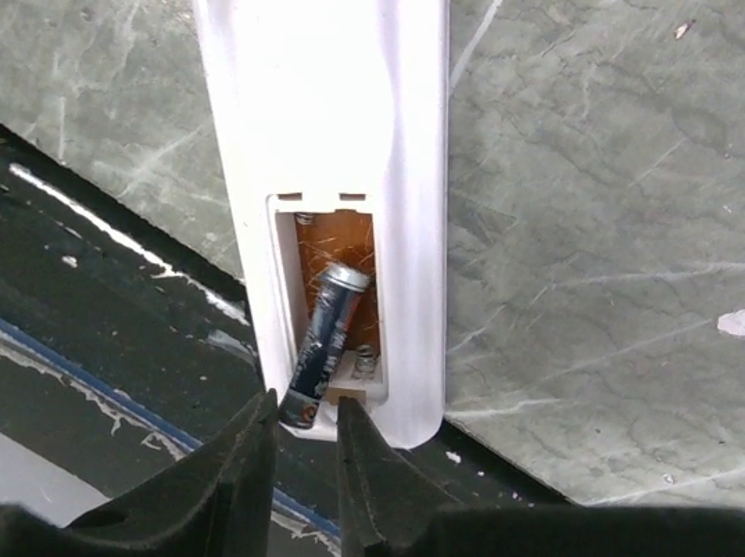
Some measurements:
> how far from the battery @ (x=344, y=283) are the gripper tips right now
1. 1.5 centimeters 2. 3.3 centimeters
2. 3.3 centimeters
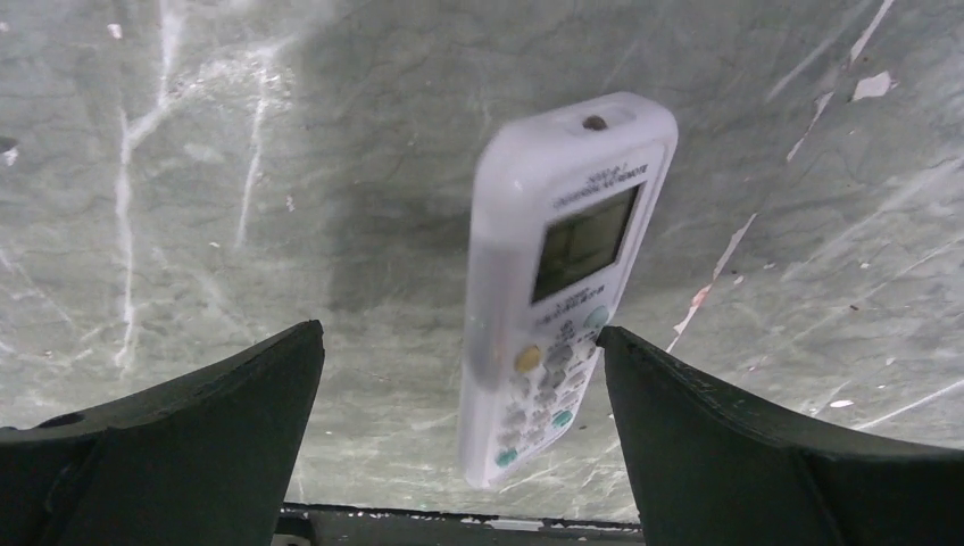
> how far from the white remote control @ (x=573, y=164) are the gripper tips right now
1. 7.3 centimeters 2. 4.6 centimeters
1. 7.3 centimeters
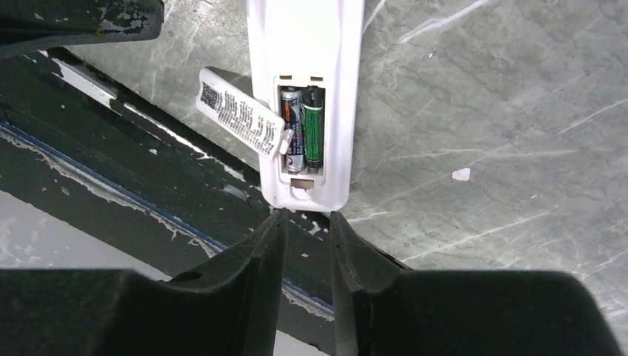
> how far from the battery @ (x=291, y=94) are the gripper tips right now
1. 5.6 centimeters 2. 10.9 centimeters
1. 5.6 centimeters
